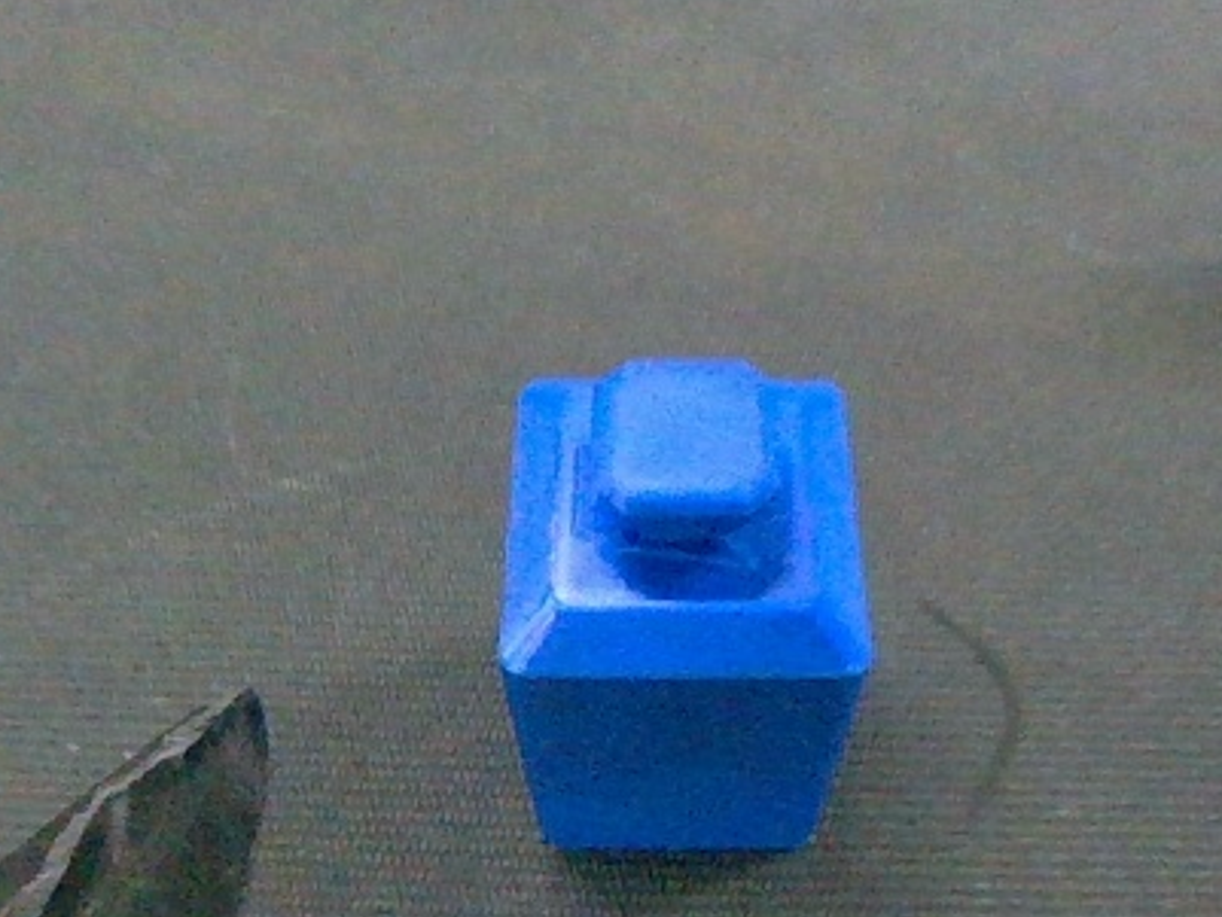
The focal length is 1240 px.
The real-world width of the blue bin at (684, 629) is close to 0.044 meters.
